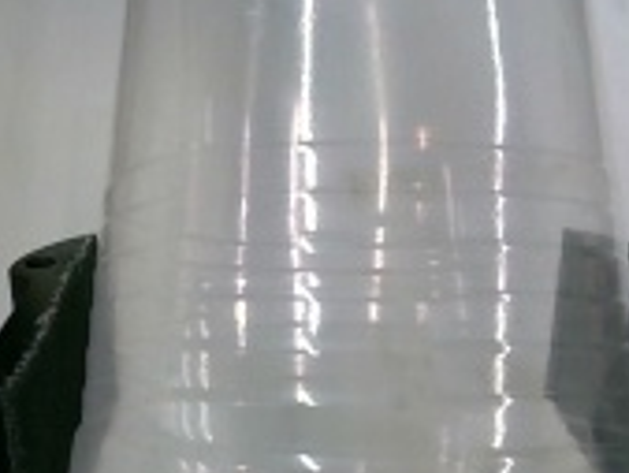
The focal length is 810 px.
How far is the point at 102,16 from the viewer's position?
0.29 meters

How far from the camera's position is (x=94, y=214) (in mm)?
247

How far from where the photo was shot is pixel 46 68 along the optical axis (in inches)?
10.92

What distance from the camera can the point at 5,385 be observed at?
0.07 m

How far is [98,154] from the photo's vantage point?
0.26 meters

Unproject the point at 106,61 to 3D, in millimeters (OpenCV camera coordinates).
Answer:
(-74, -61, 281)

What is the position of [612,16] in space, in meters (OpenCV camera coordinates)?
(0.109, -0.081, 0.309)

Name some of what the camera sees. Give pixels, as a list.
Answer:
- cup [355, 370]

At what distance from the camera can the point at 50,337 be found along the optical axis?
83mm

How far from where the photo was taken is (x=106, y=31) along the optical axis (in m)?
0.29

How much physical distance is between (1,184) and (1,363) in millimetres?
192

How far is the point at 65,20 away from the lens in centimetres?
29.0
